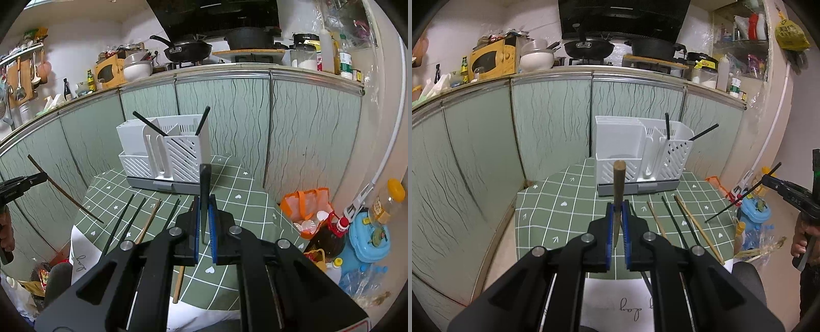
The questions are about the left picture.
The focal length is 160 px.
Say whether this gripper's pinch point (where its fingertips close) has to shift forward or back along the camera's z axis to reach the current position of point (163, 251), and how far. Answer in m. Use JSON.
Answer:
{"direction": "back", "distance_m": 0.070}

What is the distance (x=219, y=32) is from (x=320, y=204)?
1294mm

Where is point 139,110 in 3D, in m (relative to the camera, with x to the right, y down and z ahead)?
(-0.390, -0.325, 0.870)

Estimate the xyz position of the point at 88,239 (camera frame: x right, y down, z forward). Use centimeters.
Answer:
(-27.8, 18.6, 27.3)

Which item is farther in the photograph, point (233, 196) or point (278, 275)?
point (233, 196)

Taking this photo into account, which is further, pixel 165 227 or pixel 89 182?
pixel 89 182

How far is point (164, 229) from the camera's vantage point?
0.307 meters

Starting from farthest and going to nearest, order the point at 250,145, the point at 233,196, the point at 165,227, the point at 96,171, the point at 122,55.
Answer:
1. the point at 122,55
2. the point at 96,171
3. the point at 250,145
4. the point at 233,196
5. the point at 165,227

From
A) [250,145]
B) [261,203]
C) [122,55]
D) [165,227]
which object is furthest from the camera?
[122,55]

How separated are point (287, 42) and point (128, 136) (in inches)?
46.84

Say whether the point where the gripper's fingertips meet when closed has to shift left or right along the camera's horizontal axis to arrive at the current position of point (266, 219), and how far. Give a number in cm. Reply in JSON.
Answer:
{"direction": "right", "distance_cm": 13.4}

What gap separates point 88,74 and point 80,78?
0.295 feet

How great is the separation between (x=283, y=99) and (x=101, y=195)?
0.740 meters

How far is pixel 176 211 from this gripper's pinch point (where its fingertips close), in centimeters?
24.4

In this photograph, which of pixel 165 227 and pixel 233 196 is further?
pixel 233 196

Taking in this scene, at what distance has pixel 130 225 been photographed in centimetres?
31.8

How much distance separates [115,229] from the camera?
0.305 meters

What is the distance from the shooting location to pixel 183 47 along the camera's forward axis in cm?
73.6

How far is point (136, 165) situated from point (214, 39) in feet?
3.826

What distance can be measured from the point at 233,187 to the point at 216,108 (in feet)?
1.364

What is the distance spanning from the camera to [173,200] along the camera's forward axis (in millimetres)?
386

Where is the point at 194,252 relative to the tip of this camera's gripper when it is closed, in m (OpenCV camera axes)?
(-0.005, 0.004, -0.066)

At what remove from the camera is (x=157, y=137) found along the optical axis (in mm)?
333

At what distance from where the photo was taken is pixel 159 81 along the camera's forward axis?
0.718 metres

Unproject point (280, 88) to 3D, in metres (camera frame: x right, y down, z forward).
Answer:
(0.306, -0.292, 0.511)

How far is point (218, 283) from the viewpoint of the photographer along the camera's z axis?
0.201 metres

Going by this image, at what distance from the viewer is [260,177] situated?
76.5 cm
